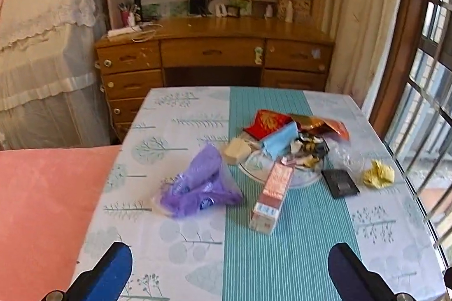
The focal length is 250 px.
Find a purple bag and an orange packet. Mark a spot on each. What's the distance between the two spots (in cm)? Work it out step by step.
Purple bag: pixel (197, 184), depth ≈ 40.8 cm
Orange packet: pixel (331, 126), depth ≈ 54.3 cm
Difference across the image ≈ 31.5 cm
Depth difference = 54.3 − 40.8 = 13.5 cm
Distance = √(difference across the image² + depth difference²) = √(31.5² + 13.5²) = 34.3 cm
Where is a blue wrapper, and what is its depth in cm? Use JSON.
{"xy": [280, 141], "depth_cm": 51.3}
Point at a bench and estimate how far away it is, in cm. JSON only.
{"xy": [282, 293], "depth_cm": 33.0}
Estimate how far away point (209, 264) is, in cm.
36.3
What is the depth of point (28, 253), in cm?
47.5
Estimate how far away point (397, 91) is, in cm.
88.8
